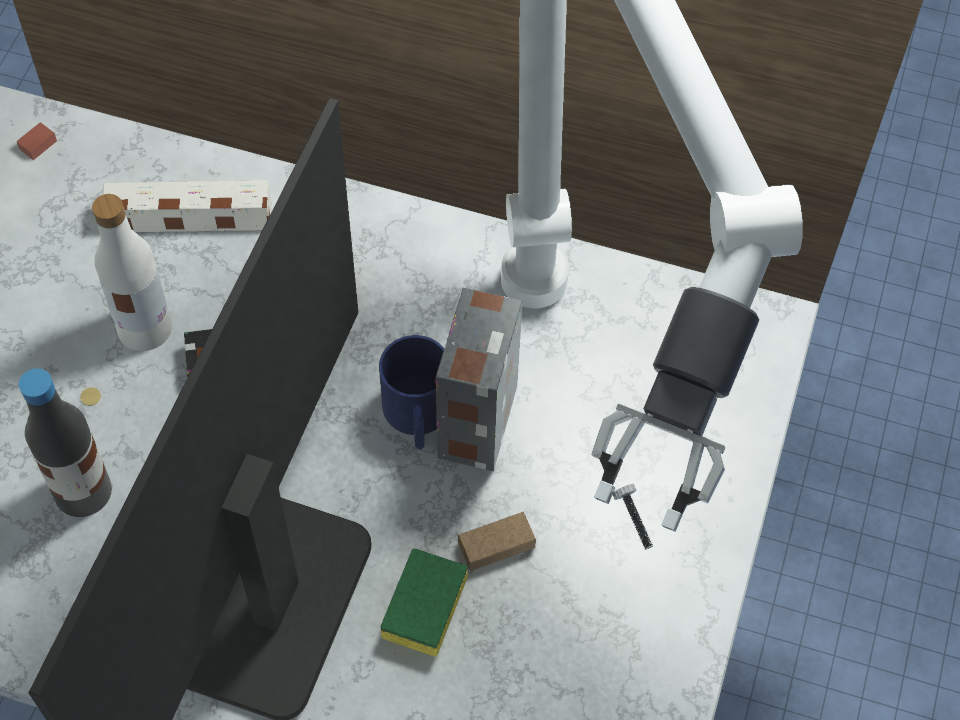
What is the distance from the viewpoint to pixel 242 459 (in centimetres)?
147.8

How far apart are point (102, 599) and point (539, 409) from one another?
690mm

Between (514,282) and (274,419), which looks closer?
(274,419)

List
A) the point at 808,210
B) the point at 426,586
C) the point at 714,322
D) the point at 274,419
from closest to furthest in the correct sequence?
1. the point at 714,322
2. the point at 274,419
3. the point at 426,586
4. the point at 808,210

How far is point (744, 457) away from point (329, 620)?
47.0 cm

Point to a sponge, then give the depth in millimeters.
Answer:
[424, 602], 1679 millimeters

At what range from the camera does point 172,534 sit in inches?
53.12

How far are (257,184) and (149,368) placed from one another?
0.244 metres

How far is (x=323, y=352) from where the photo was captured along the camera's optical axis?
1.637 metres

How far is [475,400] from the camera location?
1662mm

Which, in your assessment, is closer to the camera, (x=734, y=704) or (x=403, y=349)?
(x=403, y=349)

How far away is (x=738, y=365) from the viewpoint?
135.1 centimetres

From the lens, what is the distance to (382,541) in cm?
174.5

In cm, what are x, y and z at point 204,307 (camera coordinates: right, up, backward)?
(-30.6, 5.8, -188.4)

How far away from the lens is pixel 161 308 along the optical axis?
1815 millimetres

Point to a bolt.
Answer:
[633, 512]

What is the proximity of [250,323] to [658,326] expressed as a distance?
62.8 cm

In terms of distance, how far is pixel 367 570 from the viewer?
1.728 meters

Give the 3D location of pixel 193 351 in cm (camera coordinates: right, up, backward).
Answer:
(-30.8, 0.9, -182.3)
